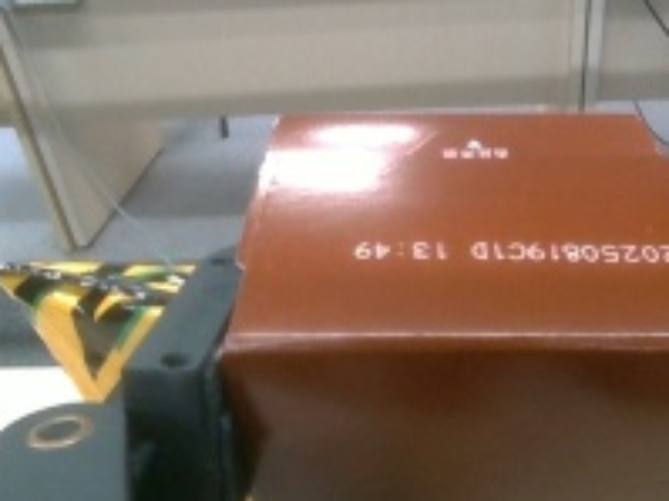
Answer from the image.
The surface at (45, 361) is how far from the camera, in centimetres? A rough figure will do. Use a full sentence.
The estimated depth of the surface at (45, 361) from the camera is 146 cm.
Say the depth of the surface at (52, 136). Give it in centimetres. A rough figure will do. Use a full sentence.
The surface at (52, 136) sits 165 cm from the camera.
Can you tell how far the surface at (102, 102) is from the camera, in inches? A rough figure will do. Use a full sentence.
From the lens, the surface at (102, 102) is about 63 in away.
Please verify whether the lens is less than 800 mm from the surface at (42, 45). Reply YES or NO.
NO
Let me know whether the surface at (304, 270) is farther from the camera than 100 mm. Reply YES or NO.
NO
